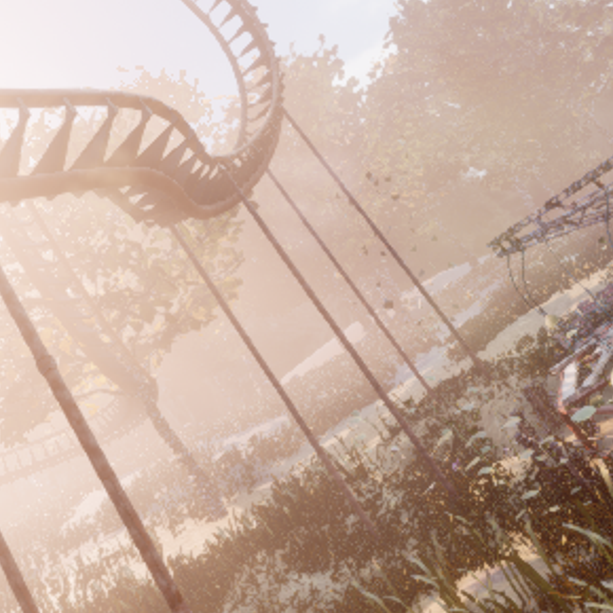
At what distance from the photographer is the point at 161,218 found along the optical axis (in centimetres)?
1616

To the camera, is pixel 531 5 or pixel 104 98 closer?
pixel 104 98

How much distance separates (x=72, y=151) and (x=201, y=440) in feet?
118

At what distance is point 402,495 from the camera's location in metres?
18.8

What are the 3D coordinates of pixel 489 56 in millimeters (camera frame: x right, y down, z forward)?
(19731, -28159, 75591)

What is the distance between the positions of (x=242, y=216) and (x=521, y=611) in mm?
65586

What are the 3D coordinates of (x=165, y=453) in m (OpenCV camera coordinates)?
(-12.29, 11.90, 58.62)

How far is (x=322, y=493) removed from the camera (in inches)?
771

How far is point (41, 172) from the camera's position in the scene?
33.4ft

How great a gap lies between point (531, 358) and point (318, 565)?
8989 millimetres

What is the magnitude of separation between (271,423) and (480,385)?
3085cm

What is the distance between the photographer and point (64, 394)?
7094 mm

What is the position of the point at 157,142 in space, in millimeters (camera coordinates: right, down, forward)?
(-2904, -3183, 12434)

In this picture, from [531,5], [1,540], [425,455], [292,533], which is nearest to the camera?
[1,540]

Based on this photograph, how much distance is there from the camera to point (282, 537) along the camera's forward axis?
1789 cm

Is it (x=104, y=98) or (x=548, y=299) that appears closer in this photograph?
(x=104, y=98)

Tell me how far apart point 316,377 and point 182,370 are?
49.3 feet

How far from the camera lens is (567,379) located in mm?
16774

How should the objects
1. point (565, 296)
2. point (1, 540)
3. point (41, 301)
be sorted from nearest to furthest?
point (1, 540)
point (41, 301)
point (565, 296)

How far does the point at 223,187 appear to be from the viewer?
60.8 ft

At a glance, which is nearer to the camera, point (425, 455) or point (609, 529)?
point (609, 529)

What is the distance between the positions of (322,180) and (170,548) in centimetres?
4946

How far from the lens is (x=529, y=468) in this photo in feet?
53.5
